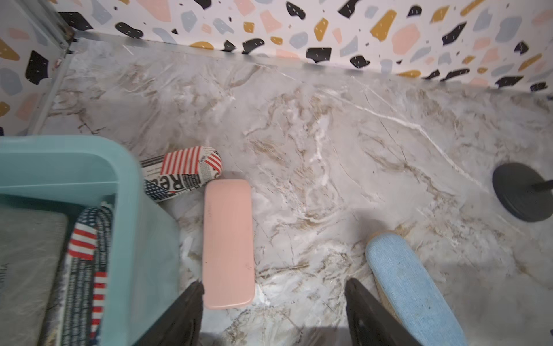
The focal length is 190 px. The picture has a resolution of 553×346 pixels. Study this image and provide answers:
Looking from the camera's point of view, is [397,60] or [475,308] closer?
[475,308]

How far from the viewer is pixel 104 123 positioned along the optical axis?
0.32 m

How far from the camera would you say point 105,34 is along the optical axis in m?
0.39

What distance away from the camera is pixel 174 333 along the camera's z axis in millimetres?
67

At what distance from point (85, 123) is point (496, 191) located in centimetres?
76.3

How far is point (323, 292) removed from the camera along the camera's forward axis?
289 mm

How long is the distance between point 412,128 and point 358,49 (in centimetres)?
19.8

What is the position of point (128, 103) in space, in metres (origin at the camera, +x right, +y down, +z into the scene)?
(-0.255, -0.127, 0.341)

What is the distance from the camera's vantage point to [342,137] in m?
0.38

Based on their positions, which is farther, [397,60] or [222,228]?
[397,60]

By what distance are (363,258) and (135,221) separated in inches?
12.35

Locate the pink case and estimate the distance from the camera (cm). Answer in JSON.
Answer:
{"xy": [229, 242], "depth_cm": 26.3}

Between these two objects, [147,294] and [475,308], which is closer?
[147,294]

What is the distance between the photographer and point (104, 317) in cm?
11.0

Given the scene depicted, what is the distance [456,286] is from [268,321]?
0.31m

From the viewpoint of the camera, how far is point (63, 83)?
338mm

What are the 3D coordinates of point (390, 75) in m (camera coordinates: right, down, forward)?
(0.279, -0.233, 0.462)

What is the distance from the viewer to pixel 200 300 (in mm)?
89
